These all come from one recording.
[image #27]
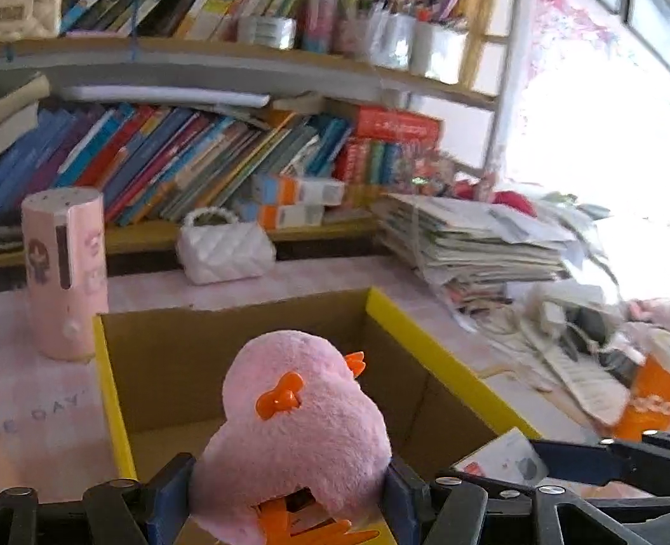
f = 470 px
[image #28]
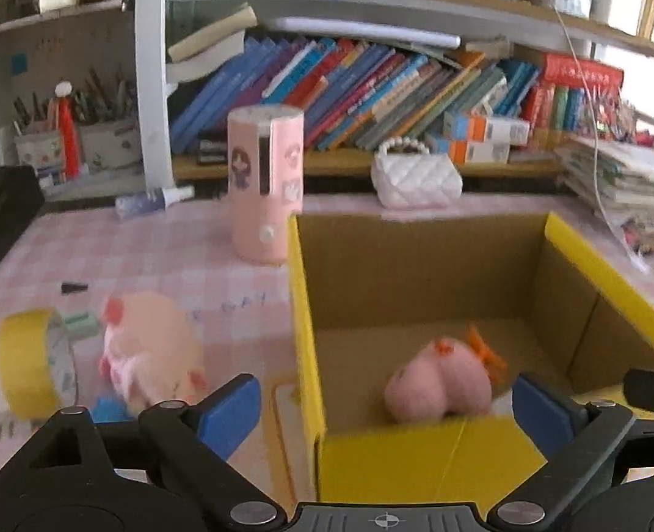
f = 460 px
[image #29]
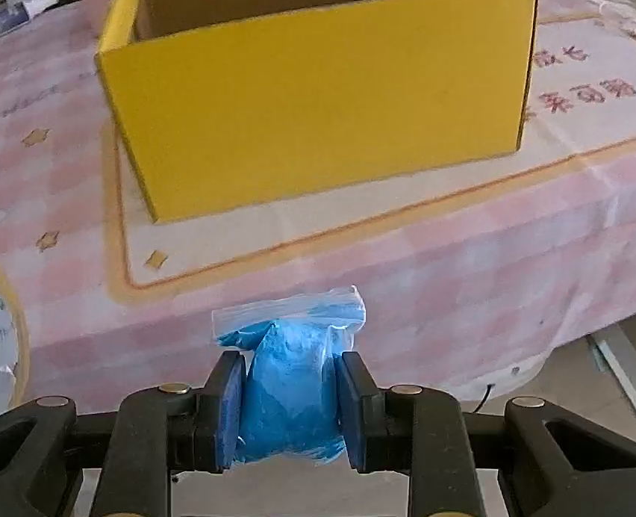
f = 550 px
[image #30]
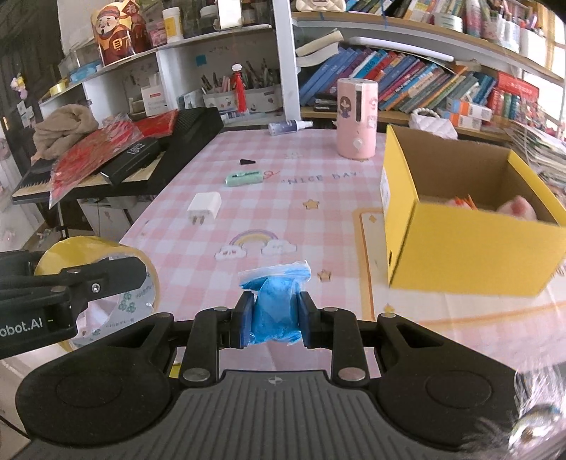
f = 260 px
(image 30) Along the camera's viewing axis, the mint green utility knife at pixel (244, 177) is 46.6 centimeters out.
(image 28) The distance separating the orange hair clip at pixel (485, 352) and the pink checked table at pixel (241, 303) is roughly 24.1 centimeters.
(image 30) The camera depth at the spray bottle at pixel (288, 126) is 64.6 centimeters.
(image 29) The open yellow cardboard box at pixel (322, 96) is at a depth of 28.8 centimeters.
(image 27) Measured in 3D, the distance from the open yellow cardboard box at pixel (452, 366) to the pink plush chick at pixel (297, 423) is 24.3 centimeters.
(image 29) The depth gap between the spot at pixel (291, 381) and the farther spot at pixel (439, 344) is 23.7 centimeters.
